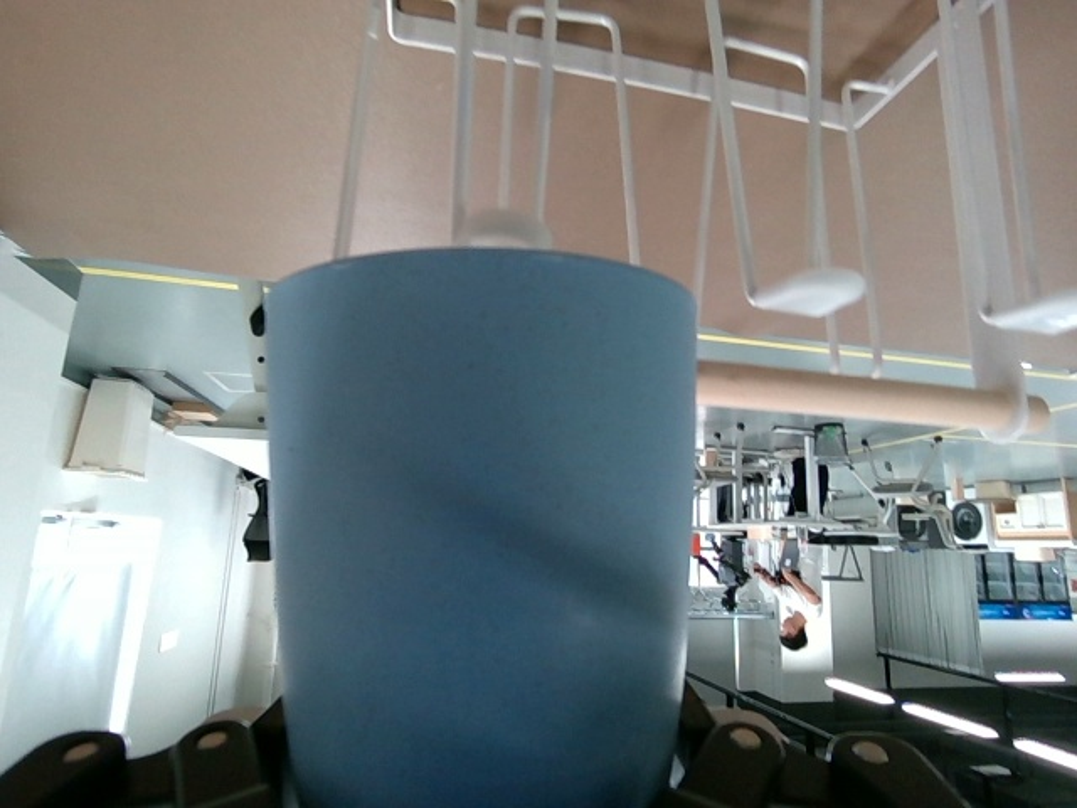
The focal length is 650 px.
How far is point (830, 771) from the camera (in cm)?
10.3
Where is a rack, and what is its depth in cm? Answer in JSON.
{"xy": [793, 293], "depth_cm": 16.3}
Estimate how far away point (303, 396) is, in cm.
9.2
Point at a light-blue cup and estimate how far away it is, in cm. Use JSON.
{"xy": [487, 524], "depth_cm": 8.6}
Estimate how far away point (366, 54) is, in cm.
28.6
